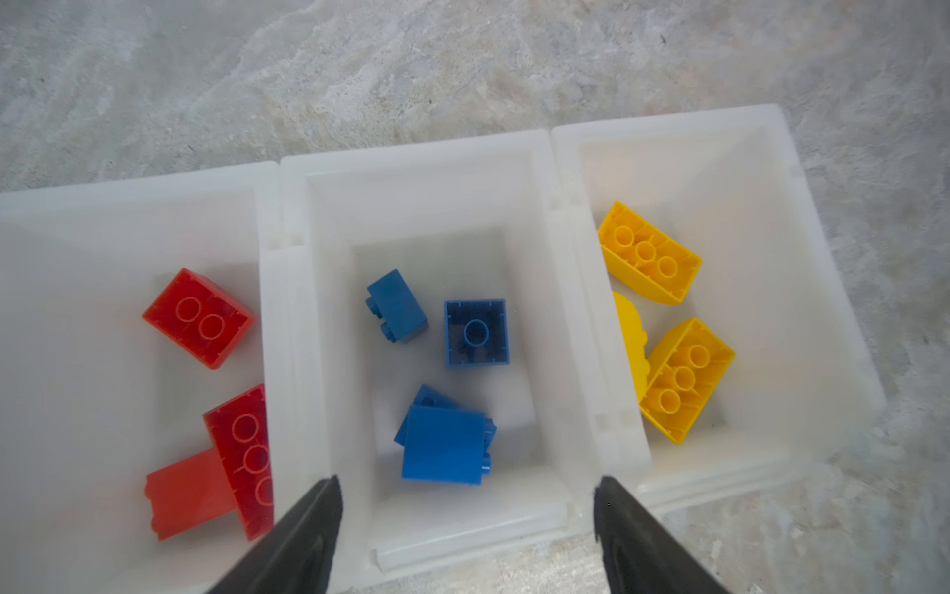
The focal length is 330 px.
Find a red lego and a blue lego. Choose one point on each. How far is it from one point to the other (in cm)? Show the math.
Red lego: at (196, 314), depth ≈ 18.3 cm
Blue lego: at (391, 302), depth ≈ 17.6 cm
Difference in the image plane ≈ 10.9 cm
Depth difference = 18.3 − 17.6 = 0.7 cm
Straight-line distance = √(difference in the image plane² + depth difference²) = √(10.9² + 0.7²) = 10.9 cm
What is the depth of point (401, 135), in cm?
23.6
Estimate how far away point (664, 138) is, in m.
0.161
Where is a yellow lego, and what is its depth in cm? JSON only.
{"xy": [648, 261], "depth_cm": 20.3}
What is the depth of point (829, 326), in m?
0.156
